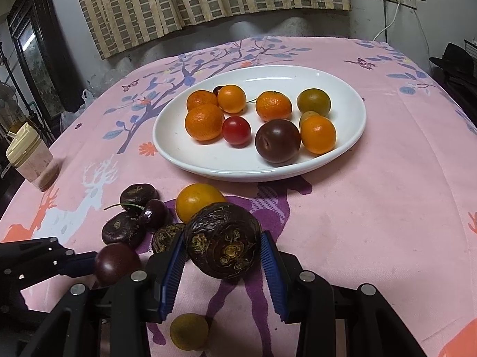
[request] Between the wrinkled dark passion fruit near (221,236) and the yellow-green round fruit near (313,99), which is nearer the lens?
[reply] the wrinkled dark passion fruit
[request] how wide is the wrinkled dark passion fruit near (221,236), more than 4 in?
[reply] no
